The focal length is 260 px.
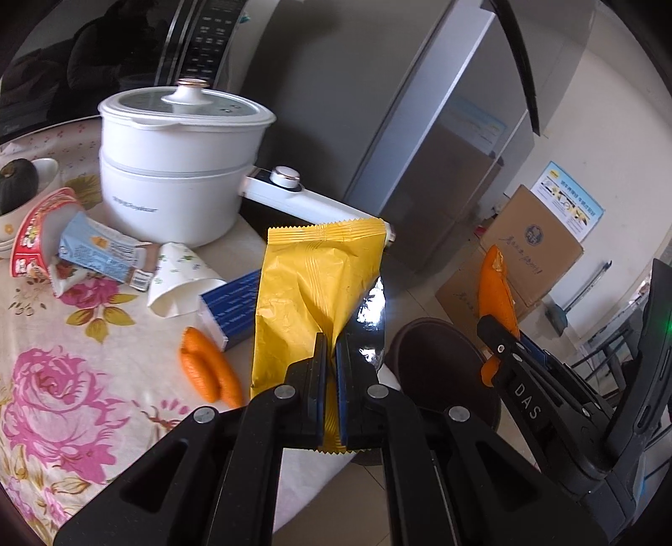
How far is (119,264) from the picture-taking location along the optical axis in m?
0.201

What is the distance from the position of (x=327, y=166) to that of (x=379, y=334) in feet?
1.238

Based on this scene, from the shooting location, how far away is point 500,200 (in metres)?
0.920

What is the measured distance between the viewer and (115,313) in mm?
203

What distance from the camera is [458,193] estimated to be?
1.745 feet

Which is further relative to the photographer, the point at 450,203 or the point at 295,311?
the point at 450,203

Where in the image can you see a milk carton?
[101,252]

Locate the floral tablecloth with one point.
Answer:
[64, 378]

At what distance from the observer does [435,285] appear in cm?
111.3

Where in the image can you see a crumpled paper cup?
(176,282)

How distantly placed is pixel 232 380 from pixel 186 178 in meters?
0.202

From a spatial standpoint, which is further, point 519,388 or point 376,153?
point 376,153

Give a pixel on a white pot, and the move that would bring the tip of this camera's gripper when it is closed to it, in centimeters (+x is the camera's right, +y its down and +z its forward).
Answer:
(181, 167), offset (-14.8, -14.4, 7.8)

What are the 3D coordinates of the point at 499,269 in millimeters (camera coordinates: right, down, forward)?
(132, -7, 172)

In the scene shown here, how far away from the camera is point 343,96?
0.362 m

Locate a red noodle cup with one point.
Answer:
(38, 226)

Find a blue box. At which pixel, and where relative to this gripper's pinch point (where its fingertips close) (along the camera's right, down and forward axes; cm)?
(229, 305), offset (-9.6, -0.8, 10.2)

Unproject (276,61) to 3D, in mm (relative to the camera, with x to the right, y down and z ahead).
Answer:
(-132, -528, 458)

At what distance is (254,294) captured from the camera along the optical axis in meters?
0.254

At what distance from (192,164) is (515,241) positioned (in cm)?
96.4

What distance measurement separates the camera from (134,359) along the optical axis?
18.6 cm

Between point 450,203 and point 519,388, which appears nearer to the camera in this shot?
point 519,388

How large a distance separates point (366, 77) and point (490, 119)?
0.802 feet
